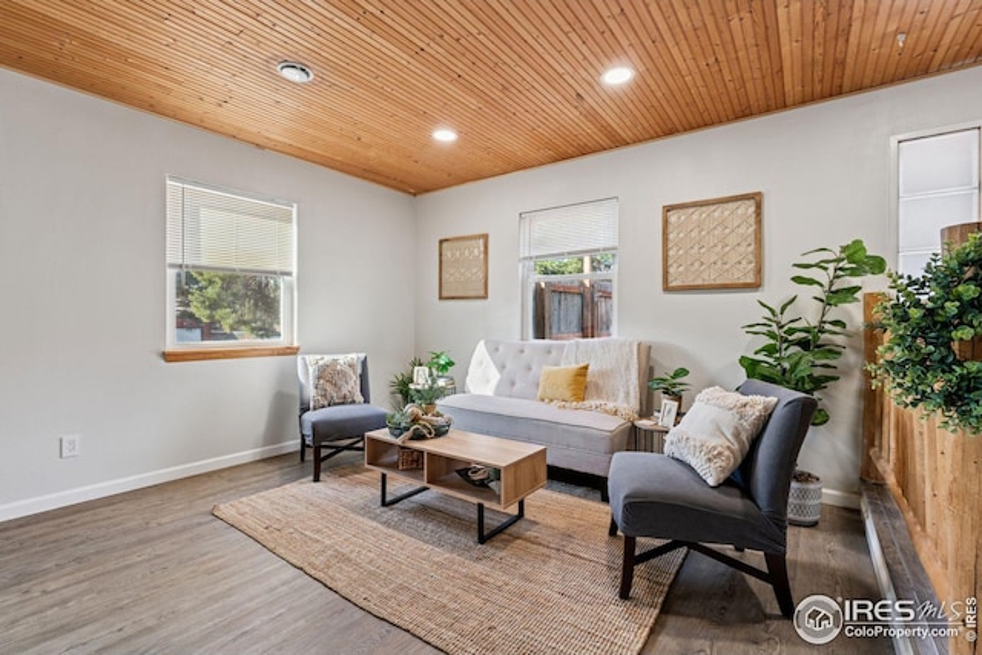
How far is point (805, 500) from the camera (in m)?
2.682
